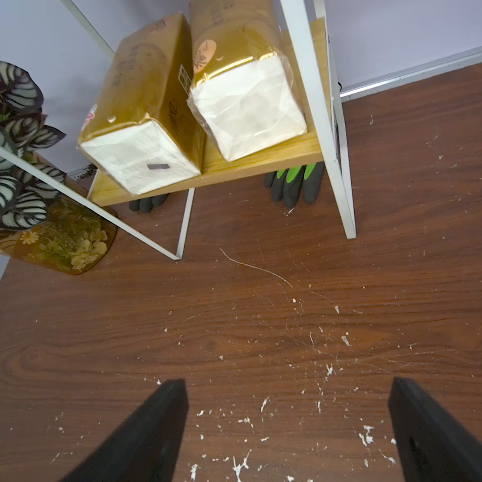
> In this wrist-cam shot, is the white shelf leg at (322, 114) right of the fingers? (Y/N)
Y
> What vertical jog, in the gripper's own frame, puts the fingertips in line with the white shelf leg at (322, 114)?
up 7.7cm
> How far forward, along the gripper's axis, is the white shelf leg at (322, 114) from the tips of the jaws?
approximately 16.4cm
